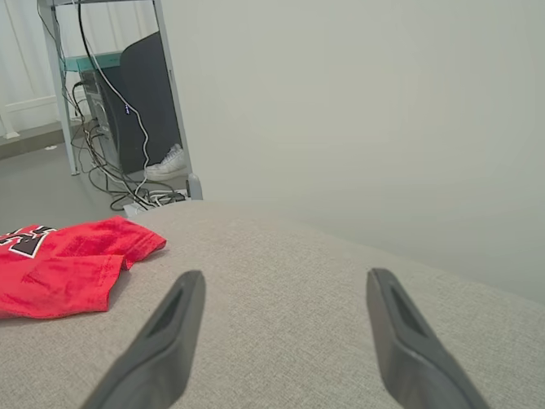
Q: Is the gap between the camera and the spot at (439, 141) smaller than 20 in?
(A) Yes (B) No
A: (B)
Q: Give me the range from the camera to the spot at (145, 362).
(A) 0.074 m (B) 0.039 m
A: (A)
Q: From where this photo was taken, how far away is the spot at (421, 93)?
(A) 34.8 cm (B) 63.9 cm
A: (B)
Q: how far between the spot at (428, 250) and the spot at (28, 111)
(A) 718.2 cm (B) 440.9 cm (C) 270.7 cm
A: (C)
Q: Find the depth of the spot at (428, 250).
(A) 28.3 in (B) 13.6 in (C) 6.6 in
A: (A)
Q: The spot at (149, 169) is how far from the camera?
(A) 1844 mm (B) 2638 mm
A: (A)
